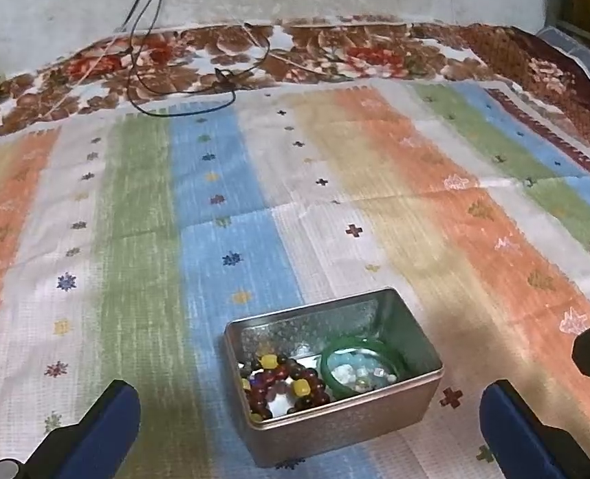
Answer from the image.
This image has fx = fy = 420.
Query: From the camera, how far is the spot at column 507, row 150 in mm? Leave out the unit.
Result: 682
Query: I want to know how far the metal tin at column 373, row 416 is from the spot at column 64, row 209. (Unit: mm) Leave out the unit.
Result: 477
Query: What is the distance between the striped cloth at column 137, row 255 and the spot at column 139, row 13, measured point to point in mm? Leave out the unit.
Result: 780
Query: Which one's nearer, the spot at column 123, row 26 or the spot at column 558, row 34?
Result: spot at column 123, row 26
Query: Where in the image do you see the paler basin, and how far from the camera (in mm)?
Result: Not in view
